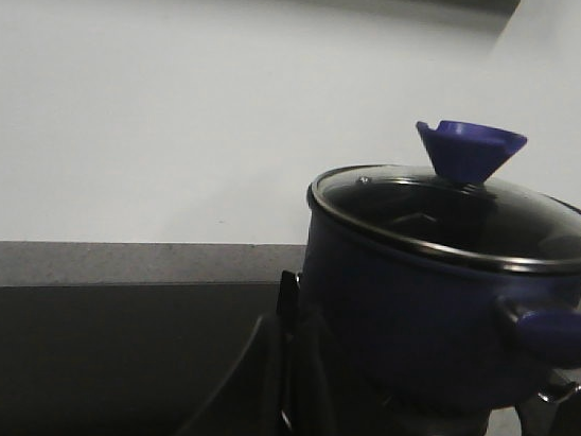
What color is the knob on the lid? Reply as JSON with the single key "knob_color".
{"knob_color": "blue"}

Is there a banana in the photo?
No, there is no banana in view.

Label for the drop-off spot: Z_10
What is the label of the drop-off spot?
Z_10

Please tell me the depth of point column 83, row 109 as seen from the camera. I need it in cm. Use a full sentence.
The distance from the camera to point column 83, row 109 is 48.8 cm.

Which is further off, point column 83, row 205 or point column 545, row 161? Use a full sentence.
As for point column 83, row 205 and point column 545, row 161, the farther away is point column 545, row 161.

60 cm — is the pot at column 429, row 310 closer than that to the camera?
Yes

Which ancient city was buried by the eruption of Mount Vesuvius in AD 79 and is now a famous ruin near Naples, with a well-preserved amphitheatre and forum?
Pompeii

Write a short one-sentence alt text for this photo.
A dark blue pot with a glass lid stands on the right in front of a plain pale wall.

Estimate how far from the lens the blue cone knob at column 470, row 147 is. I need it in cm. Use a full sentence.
From the look of it, the blue cone knob at column 470, row 147 is 27.4 cm from the camera.

